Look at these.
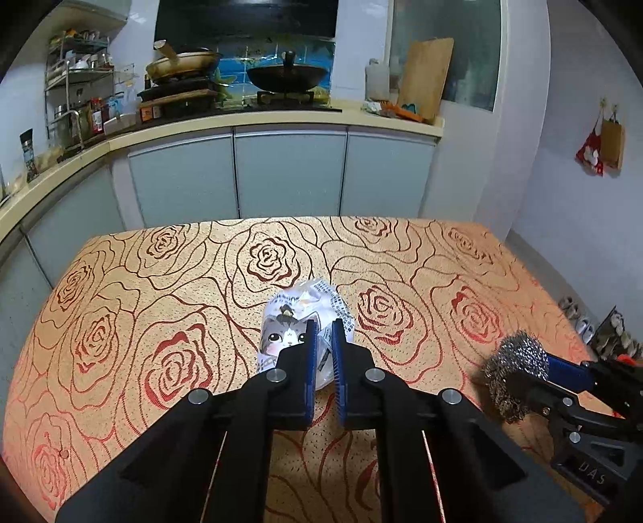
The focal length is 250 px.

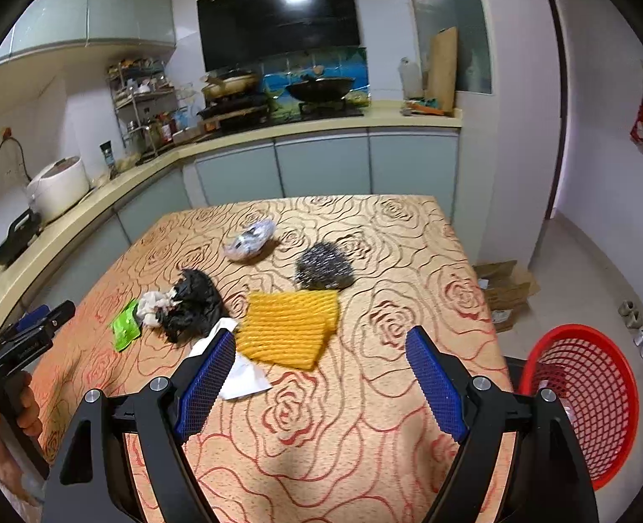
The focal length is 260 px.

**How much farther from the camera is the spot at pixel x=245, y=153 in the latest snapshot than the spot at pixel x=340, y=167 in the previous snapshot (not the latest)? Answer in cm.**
15.8 cm

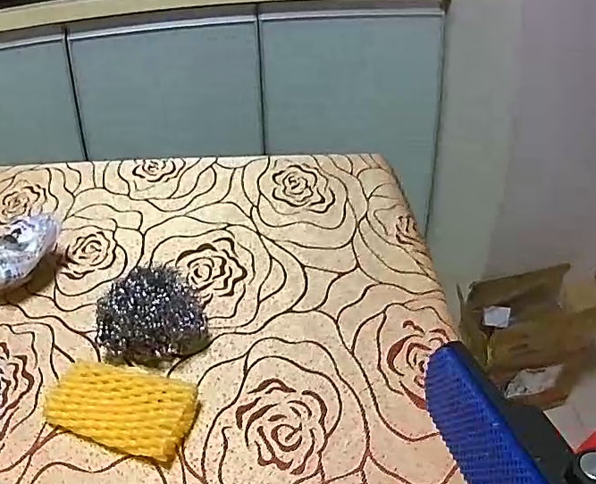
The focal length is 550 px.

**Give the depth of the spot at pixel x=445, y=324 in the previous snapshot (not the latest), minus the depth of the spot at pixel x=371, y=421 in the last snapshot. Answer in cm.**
-4.7 cm

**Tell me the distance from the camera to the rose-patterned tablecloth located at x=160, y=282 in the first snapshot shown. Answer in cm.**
approximately 21.0 cm

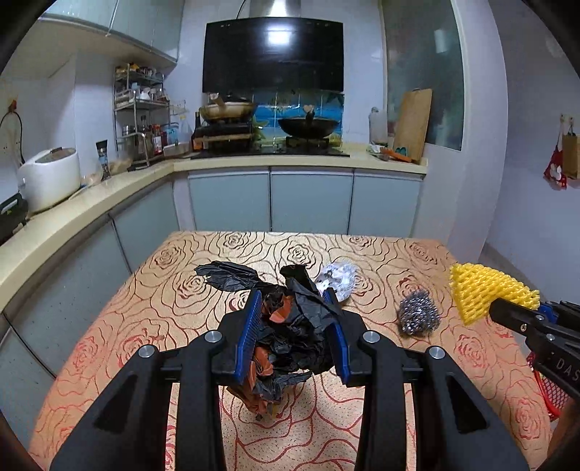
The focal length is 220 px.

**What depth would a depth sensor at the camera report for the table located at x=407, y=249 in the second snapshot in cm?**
approximately 34.8 cm

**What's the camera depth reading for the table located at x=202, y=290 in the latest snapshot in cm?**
approximately 32.2 cm

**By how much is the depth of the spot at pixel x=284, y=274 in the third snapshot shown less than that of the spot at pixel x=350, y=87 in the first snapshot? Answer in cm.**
67.7 cm

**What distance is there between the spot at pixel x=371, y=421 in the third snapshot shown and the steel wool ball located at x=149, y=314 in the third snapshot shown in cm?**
approximately 13.7 cm

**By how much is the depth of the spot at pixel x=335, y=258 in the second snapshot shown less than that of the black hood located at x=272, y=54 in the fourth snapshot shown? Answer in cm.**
67.7 cm

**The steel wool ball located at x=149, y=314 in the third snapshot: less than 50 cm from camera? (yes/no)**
yes

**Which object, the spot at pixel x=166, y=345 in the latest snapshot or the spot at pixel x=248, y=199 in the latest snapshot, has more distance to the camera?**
the spot at pixel x=248, y=199 in the latest snapshot

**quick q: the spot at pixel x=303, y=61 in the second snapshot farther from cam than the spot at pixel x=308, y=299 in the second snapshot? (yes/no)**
yes

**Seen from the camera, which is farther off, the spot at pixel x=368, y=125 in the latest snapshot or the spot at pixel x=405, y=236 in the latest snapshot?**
the spot at pixel x=368, y=125 in the latest snapshot

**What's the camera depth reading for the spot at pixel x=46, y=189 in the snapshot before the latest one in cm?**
approximately 49.5 cm

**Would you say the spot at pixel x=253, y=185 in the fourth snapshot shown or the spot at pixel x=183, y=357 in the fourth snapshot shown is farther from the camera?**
the spot at pixel x=253, y=185 in the fourth snapshot shown

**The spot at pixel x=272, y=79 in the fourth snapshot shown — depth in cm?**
approximately 106.8 cm

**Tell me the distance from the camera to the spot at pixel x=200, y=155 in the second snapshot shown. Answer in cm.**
approximately 95.2 cm

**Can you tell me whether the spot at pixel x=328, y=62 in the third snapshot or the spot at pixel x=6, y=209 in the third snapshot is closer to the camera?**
the spot at pixel x=6, y=209 in the third snapshot

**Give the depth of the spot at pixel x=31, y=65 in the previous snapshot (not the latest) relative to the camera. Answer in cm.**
approximately 92.3 cm

